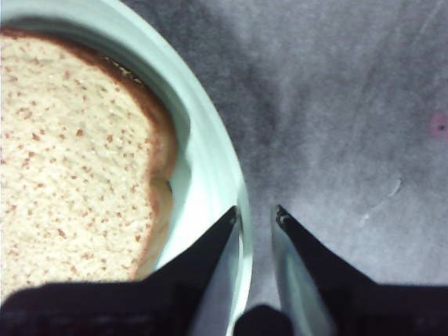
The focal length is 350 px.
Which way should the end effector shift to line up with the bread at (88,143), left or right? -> Left
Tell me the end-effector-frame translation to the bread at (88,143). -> Left by 6.5cm, then up by 2.4cm, then forward by 1.3cm
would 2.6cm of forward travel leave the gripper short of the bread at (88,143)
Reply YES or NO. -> NO
